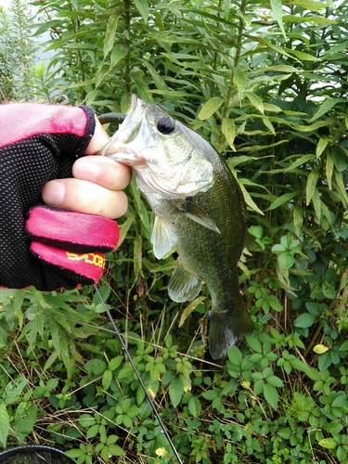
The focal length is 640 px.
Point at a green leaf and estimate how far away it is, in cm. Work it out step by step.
Position in the image: (110, 32)
Edges: (105, 57), (115, 9)
Size in the image = √((115 − 105)² + (57 − 9)²) = 49 px
Actual size ≈ 6.5 cm
Distance = focal length × actual size ÷ size in the image = 640 × 6.5 ÷ 49 = 84.9 cm
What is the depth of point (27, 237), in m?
0.646
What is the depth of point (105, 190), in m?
0.660
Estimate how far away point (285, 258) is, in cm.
100.8
